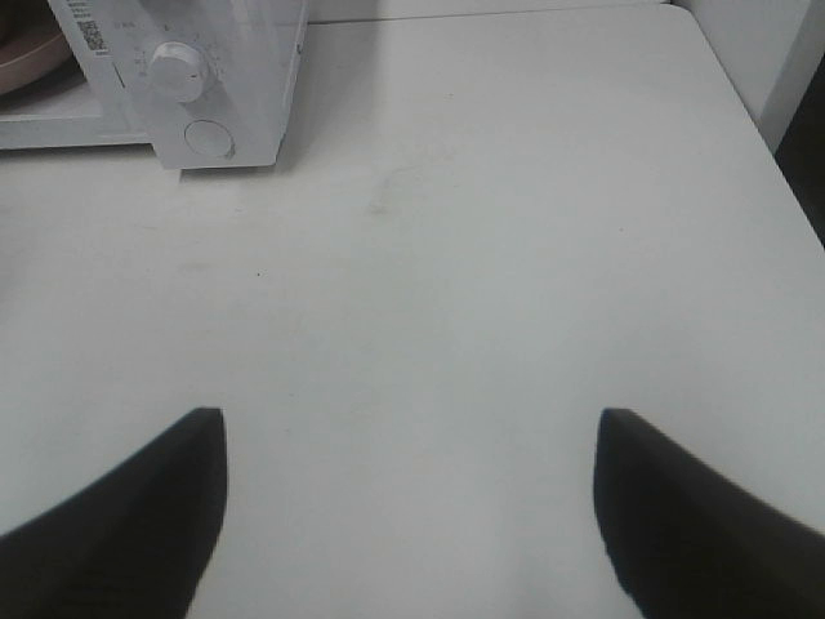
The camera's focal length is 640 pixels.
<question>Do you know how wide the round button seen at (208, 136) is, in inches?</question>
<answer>1.4 inches</answer>
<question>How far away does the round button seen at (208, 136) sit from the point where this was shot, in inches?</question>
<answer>19.4 inches</answer>
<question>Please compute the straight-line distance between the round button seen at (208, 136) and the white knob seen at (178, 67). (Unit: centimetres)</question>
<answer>7.1 centimetres</answer>
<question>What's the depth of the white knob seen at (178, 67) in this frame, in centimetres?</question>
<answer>43.0 centimetres</answer>
